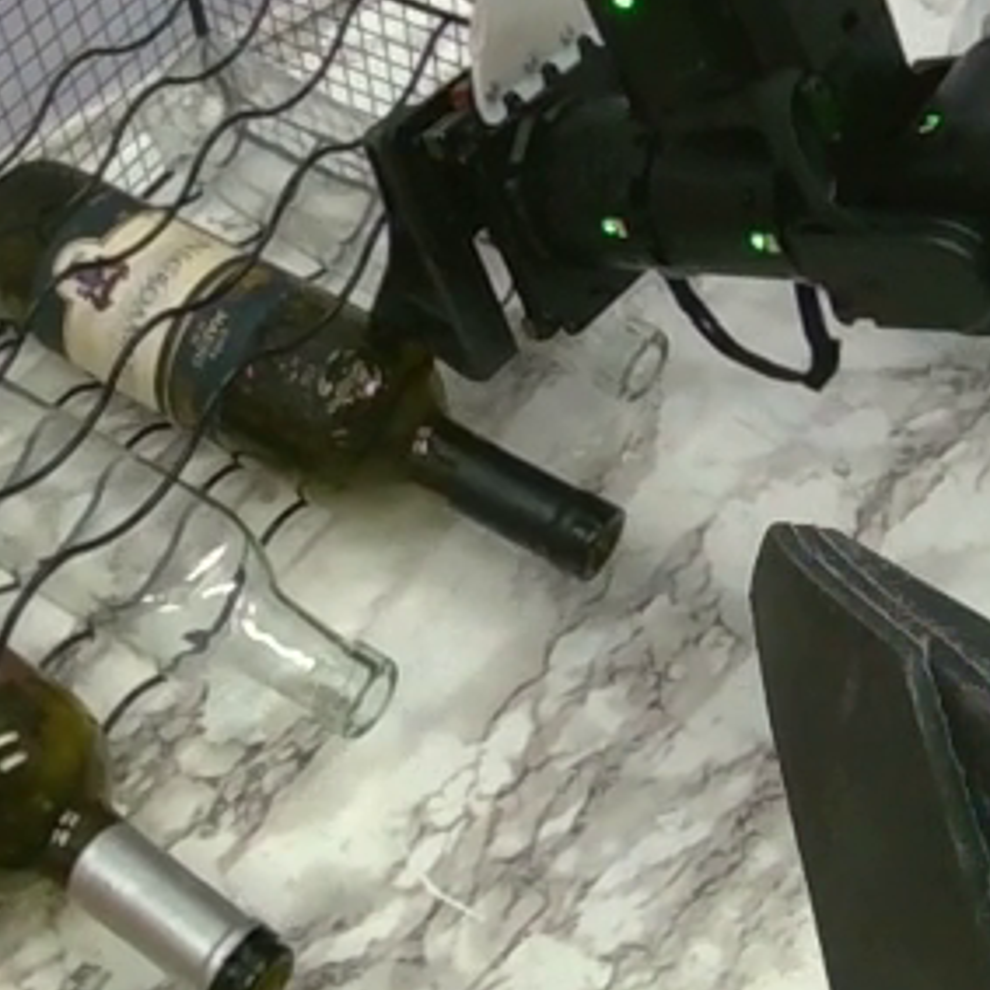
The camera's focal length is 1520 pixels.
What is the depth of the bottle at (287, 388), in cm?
56.9
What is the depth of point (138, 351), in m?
0.573
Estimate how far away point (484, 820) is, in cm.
51.9
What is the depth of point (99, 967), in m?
0.499
